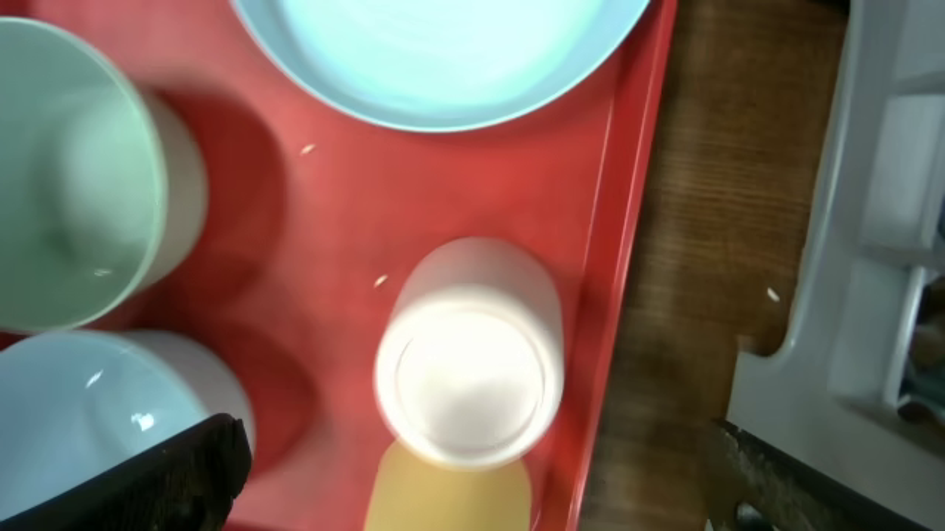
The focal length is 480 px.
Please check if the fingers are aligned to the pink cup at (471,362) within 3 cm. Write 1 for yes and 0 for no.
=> 1
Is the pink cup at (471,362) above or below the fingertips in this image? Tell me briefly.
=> The pink cup at (471,362) appears above the fingertips in the image.
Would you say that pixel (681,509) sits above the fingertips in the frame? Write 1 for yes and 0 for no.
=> 0.
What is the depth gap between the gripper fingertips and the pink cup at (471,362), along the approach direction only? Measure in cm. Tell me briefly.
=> Approximately 4.4 cm.
